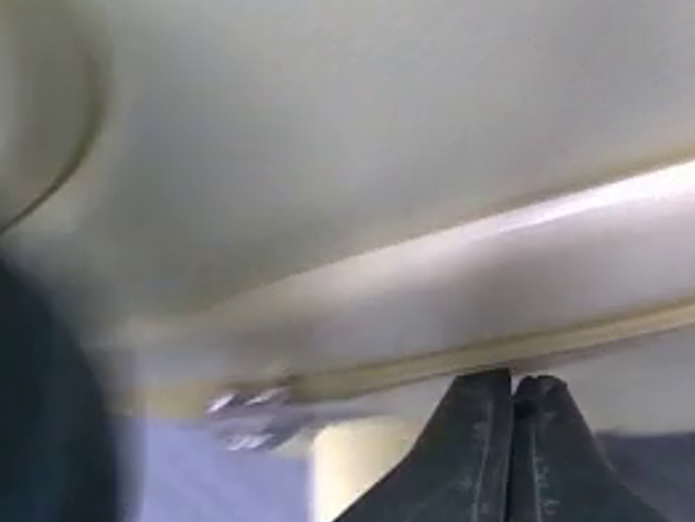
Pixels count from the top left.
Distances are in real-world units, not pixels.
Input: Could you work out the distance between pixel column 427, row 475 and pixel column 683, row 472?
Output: 0.156 metres
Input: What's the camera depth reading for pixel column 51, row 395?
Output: 0.112 metres
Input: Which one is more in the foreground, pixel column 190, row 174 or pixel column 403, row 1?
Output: pixel column 403, row 1
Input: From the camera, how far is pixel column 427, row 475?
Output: 0.105 metres
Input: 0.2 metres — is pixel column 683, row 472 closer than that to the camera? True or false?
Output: false
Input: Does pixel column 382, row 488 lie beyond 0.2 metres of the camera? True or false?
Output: false
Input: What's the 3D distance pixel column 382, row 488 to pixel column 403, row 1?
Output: 0.043 metres
